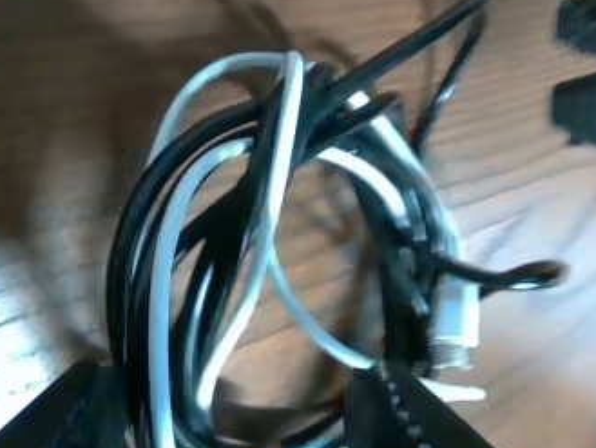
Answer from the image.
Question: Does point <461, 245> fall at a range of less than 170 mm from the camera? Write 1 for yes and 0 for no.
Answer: 0

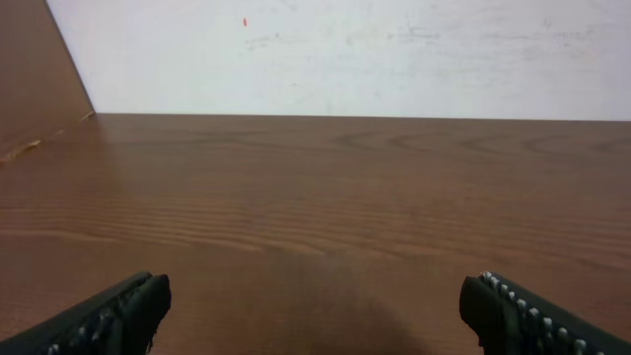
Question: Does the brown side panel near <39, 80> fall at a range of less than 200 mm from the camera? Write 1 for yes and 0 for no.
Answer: 0

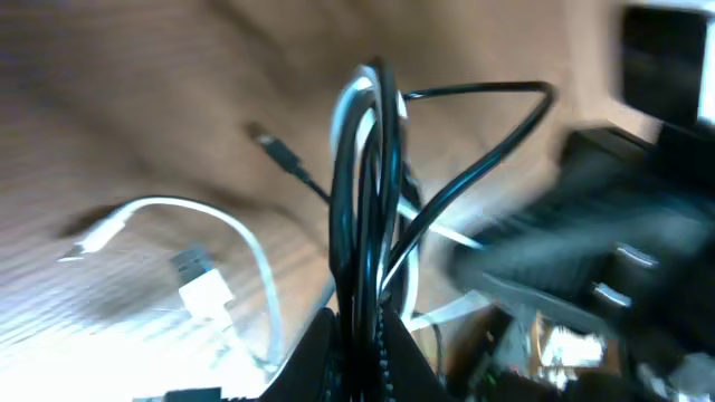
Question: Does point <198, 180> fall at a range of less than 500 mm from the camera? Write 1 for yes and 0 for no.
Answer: 1

